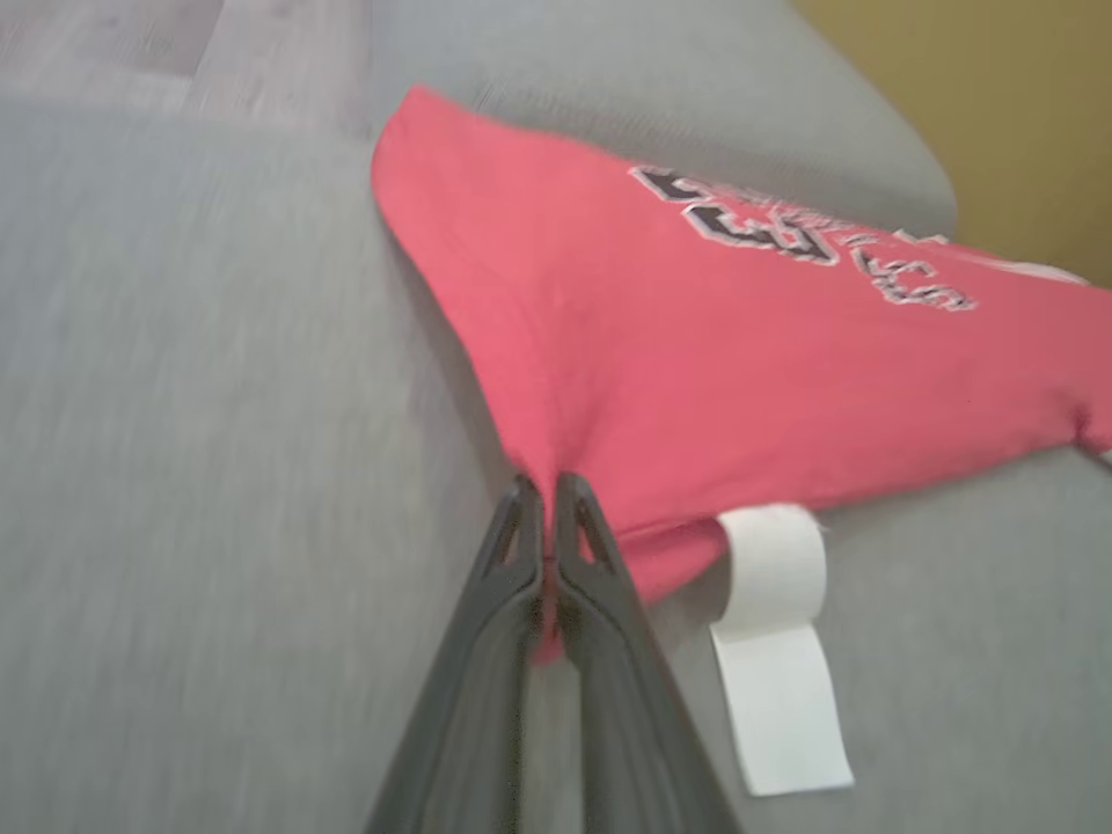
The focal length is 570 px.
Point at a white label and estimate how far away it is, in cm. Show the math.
Position in the image: (776, 649)
Edges: (757, 509), (792, 792)
Apparent size = √((792 − 757)² + (792 − 509)²) = 285 px
Real size ≈ 5.9 cm
Distance from the camera = focal length × real size ÷ apparent size = 570 × 5.9 ÷ 285 = 11.8 cm
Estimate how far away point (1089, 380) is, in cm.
23.4
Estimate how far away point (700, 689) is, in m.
0.12
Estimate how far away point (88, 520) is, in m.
0.11
